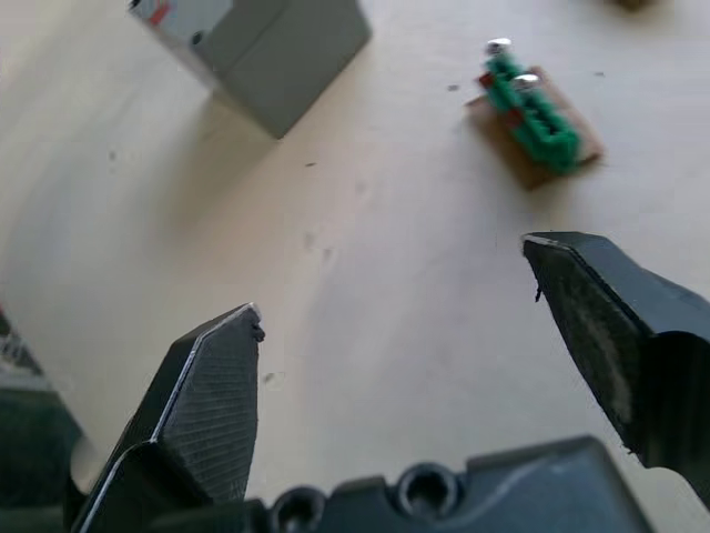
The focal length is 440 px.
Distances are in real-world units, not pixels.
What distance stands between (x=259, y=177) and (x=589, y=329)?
5.75 inches

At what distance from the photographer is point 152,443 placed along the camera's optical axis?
63 millimetres

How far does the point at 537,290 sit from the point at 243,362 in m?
0.081

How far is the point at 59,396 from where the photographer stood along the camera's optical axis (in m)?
0.178

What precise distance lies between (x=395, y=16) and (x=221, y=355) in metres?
0.172

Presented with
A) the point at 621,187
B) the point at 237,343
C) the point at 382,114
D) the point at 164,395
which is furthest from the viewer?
the point at 382,114

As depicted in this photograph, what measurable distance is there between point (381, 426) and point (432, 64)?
0.137 metres

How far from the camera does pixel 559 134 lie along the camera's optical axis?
0.416 ft

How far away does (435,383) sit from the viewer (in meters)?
0.124

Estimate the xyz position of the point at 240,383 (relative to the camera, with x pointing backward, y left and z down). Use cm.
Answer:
(-9.0, 2.4, 2.5)

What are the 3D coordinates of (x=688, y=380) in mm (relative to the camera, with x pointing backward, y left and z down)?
(-60, -47, 17)

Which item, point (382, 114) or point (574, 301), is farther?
point (382, 114)

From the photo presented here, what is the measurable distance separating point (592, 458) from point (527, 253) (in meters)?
0.061

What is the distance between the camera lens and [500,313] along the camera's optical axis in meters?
0.124

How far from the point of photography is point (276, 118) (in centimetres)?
18.1

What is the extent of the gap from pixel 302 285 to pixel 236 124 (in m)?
0.095

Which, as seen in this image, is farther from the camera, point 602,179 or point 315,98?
point 315,98

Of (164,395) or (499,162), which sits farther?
(499,162)

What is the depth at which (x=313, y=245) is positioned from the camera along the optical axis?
160mm

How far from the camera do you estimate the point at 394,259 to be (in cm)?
14.6

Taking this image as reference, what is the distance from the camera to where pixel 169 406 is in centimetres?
6.8

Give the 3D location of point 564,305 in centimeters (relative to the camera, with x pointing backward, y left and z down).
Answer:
(-8.4, -4.0, 0.9)

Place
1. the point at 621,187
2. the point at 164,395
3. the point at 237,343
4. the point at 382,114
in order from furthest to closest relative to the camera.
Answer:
1. the point at 382,114
2. the point at 621,187
3. the point at 237,343
4. the point at 164,395
